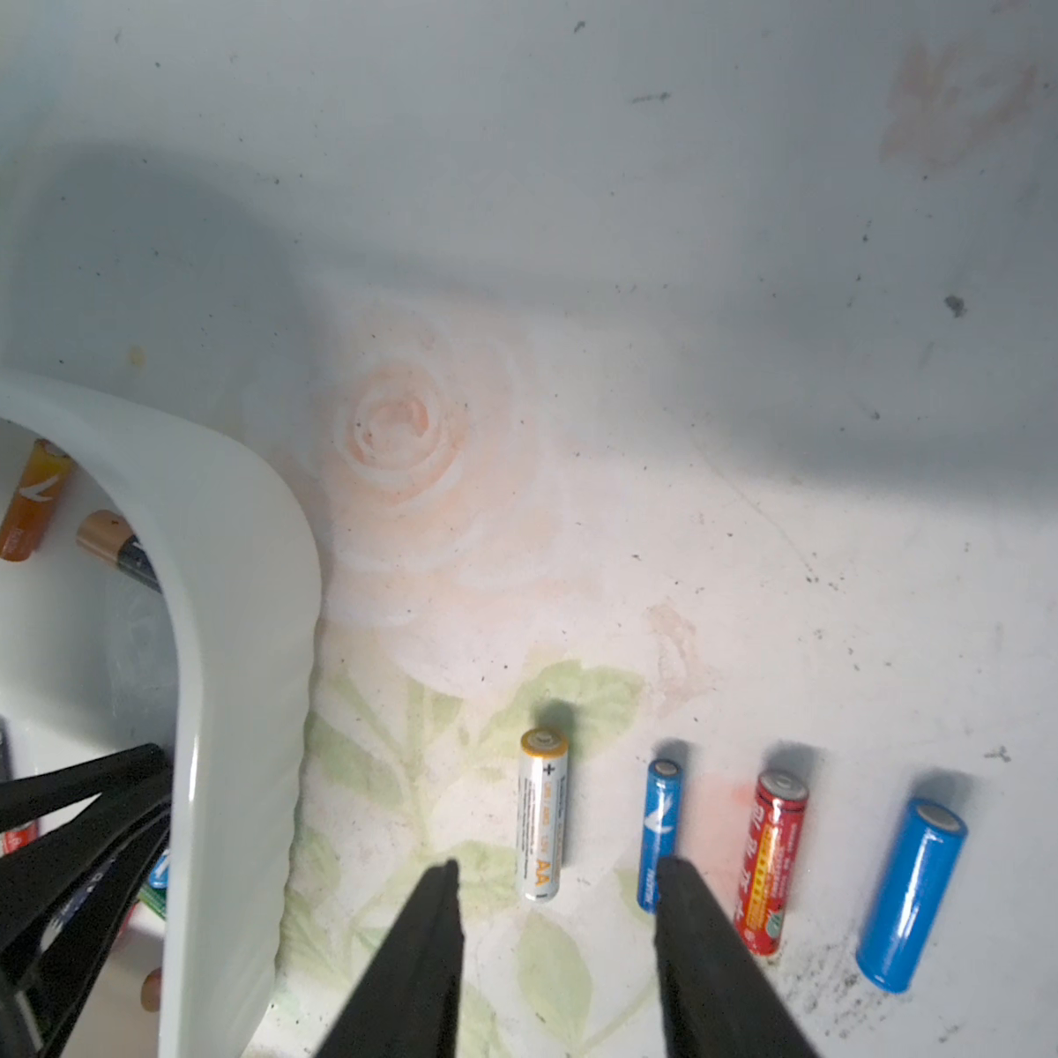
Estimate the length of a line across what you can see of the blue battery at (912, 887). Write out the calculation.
Physical size ≈ 5.1 cm
Endpoints: (879, 987), (941, 806)
Size in pixels = √((941 - 879)² + (987 - 806)²) = 191 px
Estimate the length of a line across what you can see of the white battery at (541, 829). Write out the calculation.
Physical size ≈ 5.0 cm
Endpoints: (540, 900), (544, 728)
Size in pixels = √((544 - 540)² + (900 - 728)²) = 172 px
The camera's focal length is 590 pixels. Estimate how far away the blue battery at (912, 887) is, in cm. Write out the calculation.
Distance from the camera = focal length × physical size / size in pixels = 590 × 5.1 / 191 = 15.8 cm
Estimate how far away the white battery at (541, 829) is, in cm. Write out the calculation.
Distance from the camera = focal length × physical size / size in pixels = 590 × 5.0 / 172 = 17.2 cm
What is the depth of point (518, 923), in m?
0.201
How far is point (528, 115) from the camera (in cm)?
15.0
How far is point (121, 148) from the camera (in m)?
0.176
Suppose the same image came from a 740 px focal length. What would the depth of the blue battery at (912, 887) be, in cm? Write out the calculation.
Distance from the camera = focal length × physical size / size in pixels = 740 × 5.1 / 191 = 19.8 cm
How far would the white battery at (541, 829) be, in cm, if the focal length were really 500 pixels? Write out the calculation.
Distance from the camera = focal length × physical size / size in pixels = 500 × 5.0 / 172 = 14.5 cm
